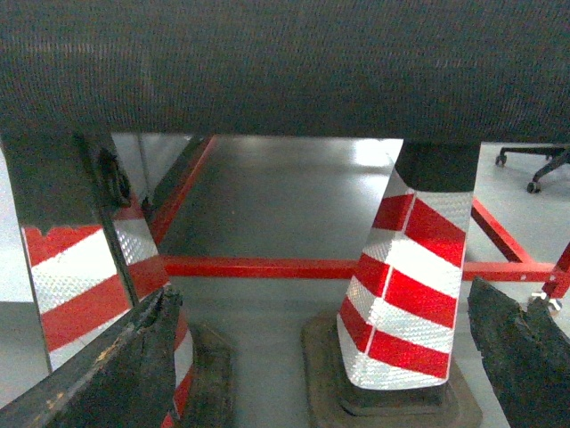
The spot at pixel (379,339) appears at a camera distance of 66.2 cm.
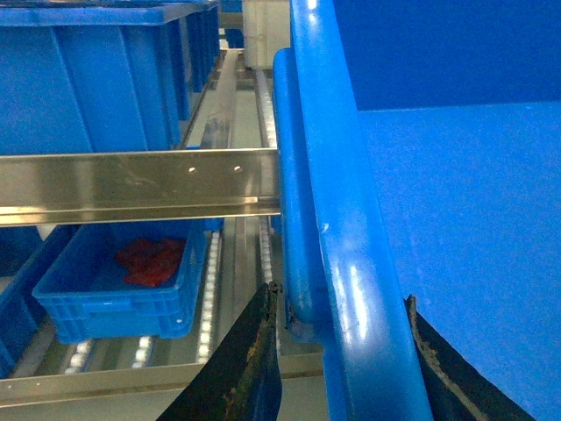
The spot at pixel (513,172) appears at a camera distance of 28.1 cm.
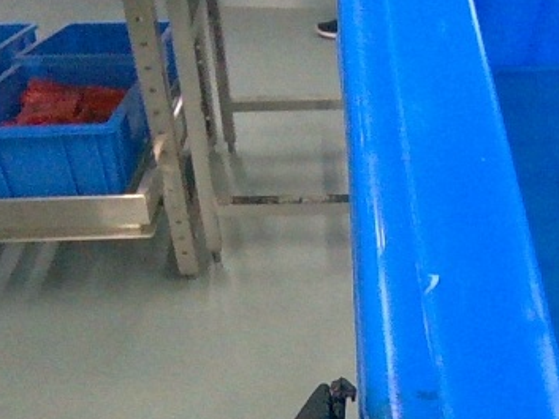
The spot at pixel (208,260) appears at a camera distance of 174.0 cm.
